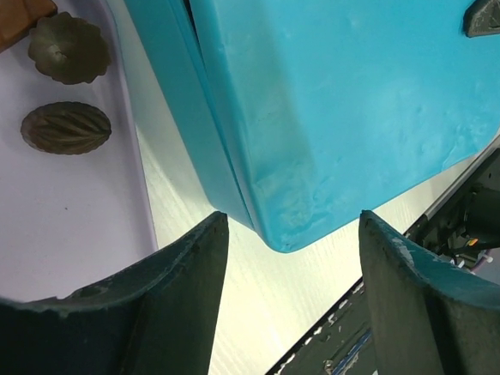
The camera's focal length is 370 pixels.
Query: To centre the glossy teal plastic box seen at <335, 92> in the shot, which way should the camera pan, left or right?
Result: right
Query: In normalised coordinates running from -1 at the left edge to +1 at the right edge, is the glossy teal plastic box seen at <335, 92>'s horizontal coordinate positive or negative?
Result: positive
